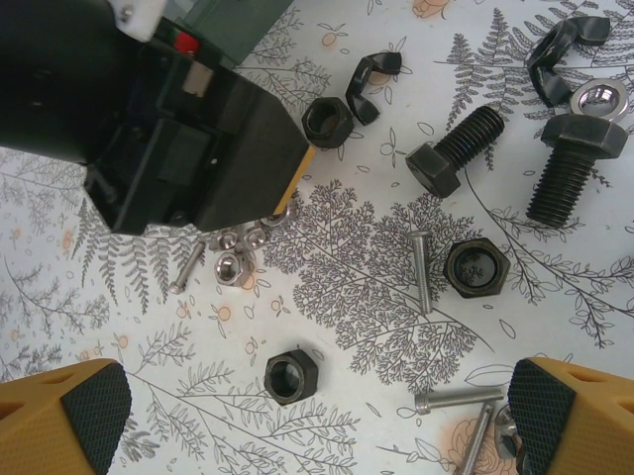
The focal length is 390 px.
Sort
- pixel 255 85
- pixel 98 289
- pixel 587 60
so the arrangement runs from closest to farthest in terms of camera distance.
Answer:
pixel 255 85
pixel 587 60
pixel 98 289

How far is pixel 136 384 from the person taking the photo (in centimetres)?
25.1

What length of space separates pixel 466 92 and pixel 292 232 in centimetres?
11.1

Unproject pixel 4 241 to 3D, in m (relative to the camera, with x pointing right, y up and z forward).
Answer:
(-0.288, -0.005, 0.355)

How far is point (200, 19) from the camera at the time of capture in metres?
0.211

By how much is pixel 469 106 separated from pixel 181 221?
13.8 cm

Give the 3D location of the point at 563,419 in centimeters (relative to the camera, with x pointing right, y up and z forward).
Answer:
(4.8, -3.6, 7.6)

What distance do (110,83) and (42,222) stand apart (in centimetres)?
27.6

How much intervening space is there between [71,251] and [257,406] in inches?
8.04

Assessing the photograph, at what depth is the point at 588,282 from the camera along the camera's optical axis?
14.9 centimetres

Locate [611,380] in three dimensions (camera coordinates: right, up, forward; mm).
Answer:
(59, -29, 78)

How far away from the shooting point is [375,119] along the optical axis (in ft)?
0.661

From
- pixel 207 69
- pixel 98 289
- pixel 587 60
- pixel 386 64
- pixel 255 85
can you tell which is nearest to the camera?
pixel 207 69

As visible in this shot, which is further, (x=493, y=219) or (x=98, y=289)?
(x=98, y=289)

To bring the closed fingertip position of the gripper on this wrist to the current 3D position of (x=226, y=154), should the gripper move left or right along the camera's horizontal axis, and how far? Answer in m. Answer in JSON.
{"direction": "left", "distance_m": 0.035}

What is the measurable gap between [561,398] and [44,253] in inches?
14.60

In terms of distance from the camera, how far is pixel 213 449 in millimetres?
216

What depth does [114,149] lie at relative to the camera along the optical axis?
130 millimetres

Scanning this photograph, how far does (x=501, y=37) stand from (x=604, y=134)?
0.242 ft

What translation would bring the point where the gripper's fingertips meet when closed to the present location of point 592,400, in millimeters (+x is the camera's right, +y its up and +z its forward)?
(49, 5, -24)

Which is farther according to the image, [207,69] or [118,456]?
[118,456]

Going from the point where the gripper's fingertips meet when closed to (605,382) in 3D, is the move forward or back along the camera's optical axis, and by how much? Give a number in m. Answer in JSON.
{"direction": "back", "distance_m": 0.017}

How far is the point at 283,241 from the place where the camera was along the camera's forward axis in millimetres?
216

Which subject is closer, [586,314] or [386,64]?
[586,314]

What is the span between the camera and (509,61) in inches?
6.93

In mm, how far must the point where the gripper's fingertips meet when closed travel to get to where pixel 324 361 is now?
105

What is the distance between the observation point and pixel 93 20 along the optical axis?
0.114m
